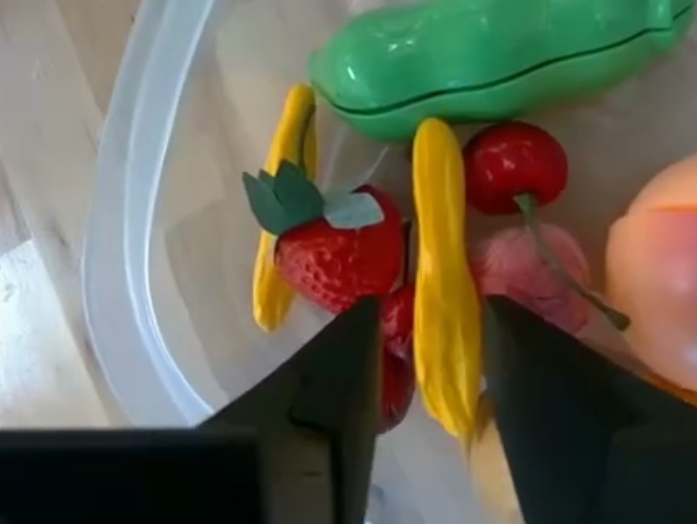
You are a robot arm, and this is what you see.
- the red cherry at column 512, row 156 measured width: 22 mm
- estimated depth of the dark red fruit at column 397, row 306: 119 mm
